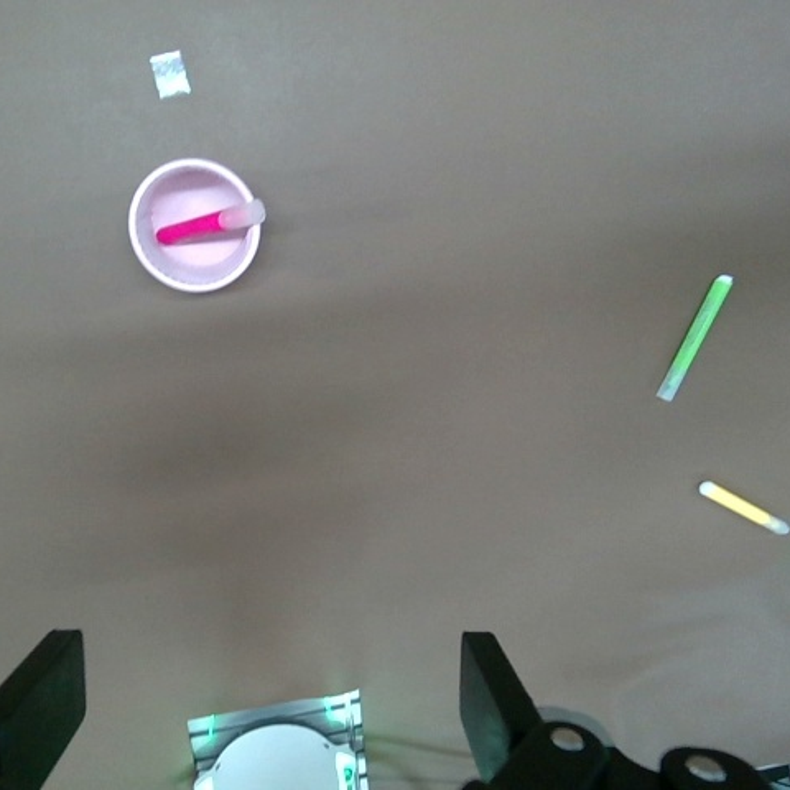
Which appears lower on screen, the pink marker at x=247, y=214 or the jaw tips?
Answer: the jaw tips
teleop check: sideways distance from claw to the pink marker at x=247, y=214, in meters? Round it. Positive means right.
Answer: -0.04
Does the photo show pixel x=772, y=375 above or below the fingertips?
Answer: above
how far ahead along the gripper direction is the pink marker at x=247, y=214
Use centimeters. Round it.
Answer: 29
